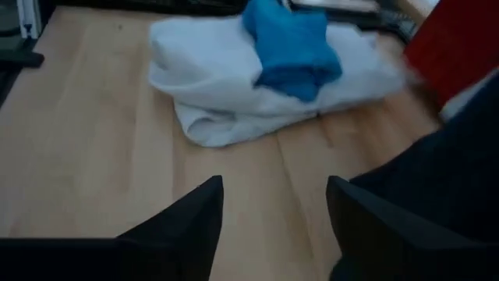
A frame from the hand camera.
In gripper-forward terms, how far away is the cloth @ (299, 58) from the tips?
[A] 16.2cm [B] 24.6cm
[B] 24.6cm

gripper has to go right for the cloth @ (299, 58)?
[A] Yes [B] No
[A] Yes

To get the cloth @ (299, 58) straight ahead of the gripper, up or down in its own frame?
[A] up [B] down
[A] up

